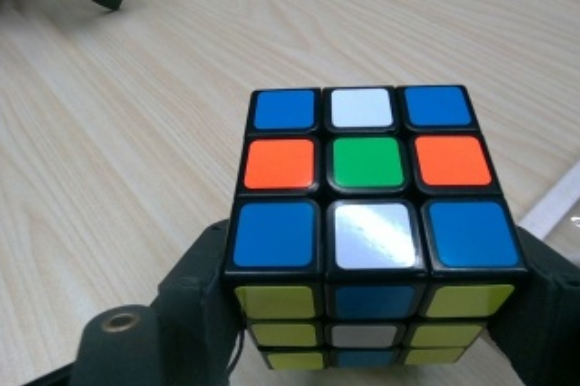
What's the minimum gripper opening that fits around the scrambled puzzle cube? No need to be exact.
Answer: ~2 inches
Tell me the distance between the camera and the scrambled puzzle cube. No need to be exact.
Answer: ~3 inches
